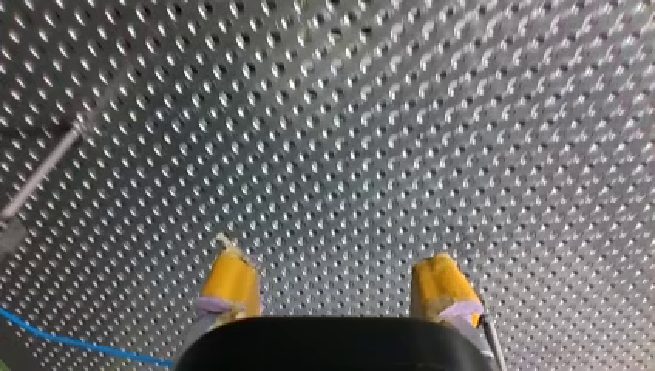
Which sits in front relative to the camera, point (x=408, y=161) or point (x=549, y=59)?
A. point (x=549, y=59)
B. point (x=408, y=161)
-> A
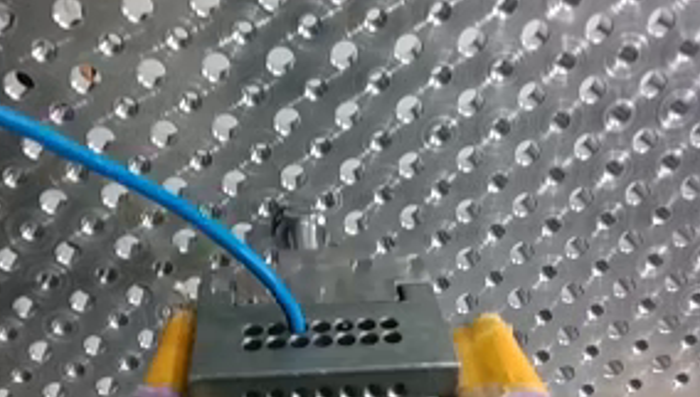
Which sits in front relative to the camera, point (x=600, y=348) or point (x=336, y=117)?
A. point (x=336, y=117)
B. point (x=600, y=348)
-> A
